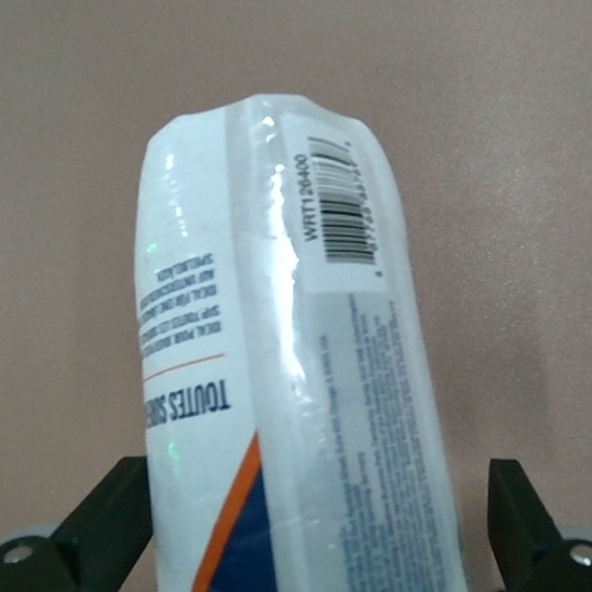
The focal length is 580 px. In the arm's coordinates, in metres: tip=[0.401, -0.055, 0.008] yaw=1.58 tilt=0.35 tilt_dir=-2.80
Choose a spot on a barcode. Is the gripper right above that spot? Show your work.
Barcode: at (344, 209)
Spot straight below the gripper: (320, 492)
Offset right in the image ≈ 0.016 m
Offset up in the image ≈ 0.065 m
Image right, in the arm's axes = (cos(yaw), sin(yaw)) = (cos(1.58), sin(1.58)) = (-0.009, 1.000)
Image up, in the arm's axes = (-sin(yaw), cos(yaw)) = (-1.000, -0.009)
Move = offset right × image right + offset up × image up = 0.016 × (-0.009, 1.000) + 0.065 × (-1.000, -0.009) = (-0.065, 0.015) m
New position = tip + move = (0.401, -0.055) + (-0.065, 0.015) = (0.336, -0.040) m
Distance to move = √((-0.065)² + 0.015²) = 0.067 m
Lined up (within 0.02 m)? 0.067 ≥ 0.02, so no
